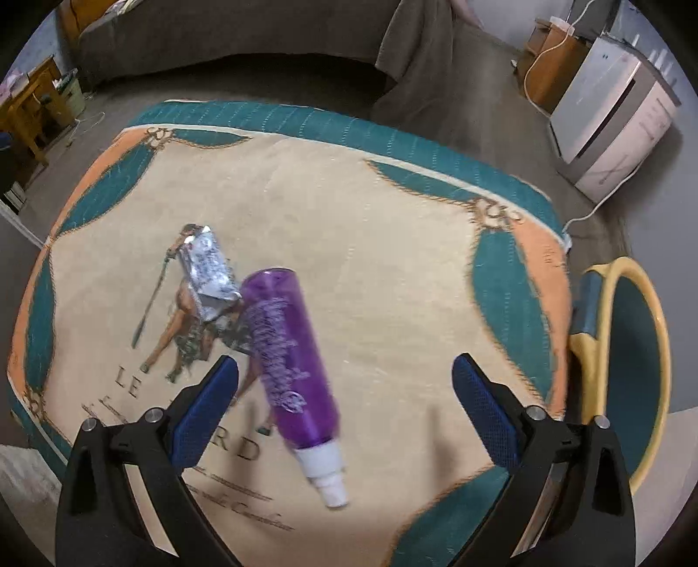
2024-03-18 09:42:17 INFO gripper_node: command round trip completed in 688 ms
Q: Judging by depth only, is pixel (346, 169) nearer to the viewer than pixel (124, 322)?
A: No.
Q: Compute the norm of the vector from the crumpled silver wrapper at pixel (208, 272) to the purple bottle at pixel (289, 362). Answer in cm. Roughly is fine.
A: About 8 cm.
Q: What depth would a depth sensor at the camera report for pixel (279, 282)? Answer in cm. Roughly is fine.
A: About 13 cm.
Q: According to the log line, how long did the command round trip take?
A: The command round trip took 688 ms.
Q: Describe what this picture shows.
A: A gripper with two black fingers with blue pads is above a table covered with a beige, teal and orange printed cloth, on which a bottle and a crumpled silver wrapper lie, with a room in the background.
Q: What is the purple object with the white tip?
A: It is a purple bottle with a white cap.
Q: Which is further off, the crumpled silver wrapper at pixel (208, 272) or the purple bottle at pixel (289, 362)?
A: The crumpled silver wrapper.
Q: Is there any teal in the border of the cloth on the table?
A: Yes, there is.
